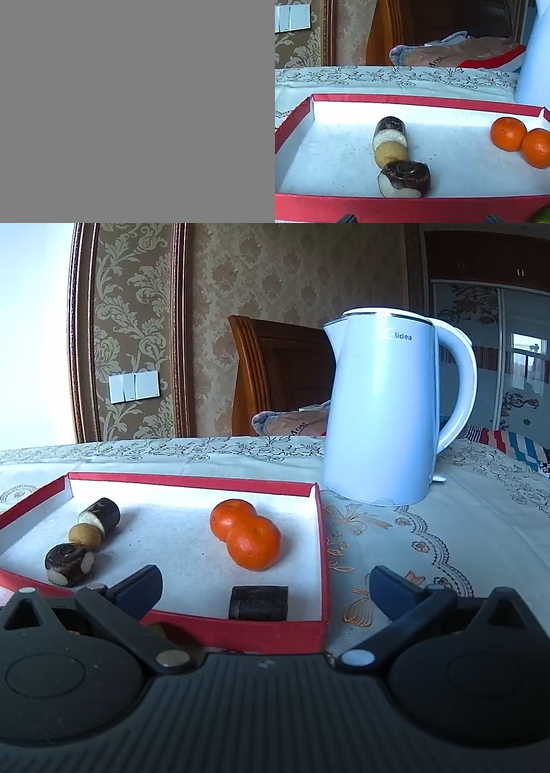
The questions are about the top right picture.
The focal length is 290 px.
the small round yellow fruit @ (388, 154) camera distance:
26.0 centimetres
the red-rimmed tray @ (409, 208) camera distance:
19.2 centimetres
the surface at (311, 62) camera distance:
103.4 centimetres
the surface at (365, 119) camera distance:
36.4 centimetres
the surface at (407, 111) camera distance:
37.0 centimetres
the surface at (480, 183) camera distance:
26.2 centimetres
